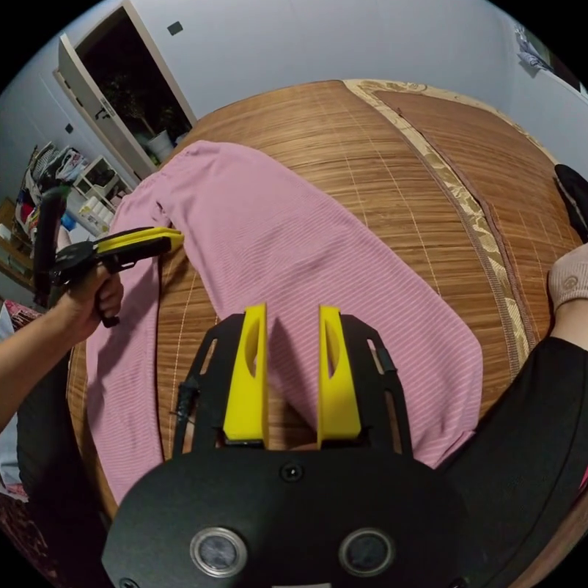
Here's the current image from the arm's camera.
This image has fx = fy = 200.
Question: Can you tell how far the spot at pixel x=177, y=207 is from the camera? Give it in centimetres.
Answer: The spot at pixel x=177, y=207 sits about 37.0 cm away.

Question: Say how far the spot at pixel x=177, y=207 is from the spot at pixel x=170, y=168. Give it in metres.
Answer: Best guess: 0.297 m.

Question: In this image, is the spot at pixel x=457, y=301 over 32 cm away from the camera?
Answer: no

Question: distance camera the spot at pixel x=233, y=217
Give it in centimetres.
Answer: It's about 32.2 cm away.

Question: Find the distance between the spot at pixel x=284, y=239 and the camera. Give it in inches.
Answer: Its depth is about 10.8 in.

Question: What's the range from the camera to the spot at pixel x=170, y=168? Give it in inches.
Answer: The spot at pixel x=170, y=168 sits about 20.1 in away.

